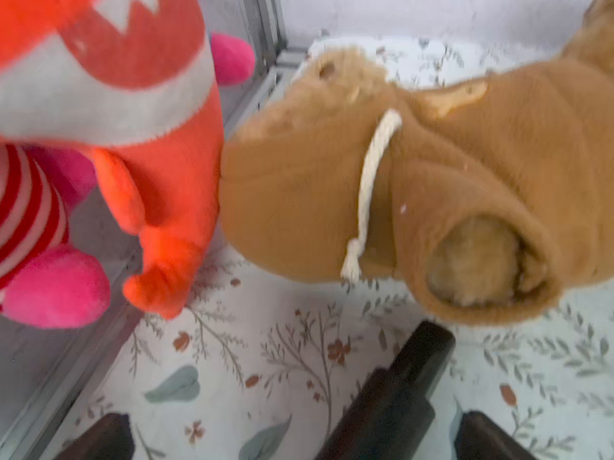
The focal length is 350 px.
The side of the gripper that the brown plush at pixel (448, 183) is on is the right.
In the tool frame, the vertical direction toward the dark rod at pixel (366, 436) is down.
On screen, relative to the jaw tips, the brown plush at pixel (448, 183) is higher.
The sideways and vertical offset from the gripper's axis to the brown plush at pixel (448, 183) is 4.3 cm right and 5.3 cm up.
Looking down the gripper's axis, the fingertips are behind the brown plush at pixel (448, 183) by 3.9 cm.
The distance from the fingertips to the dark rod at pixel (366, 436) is 5.0 cm.
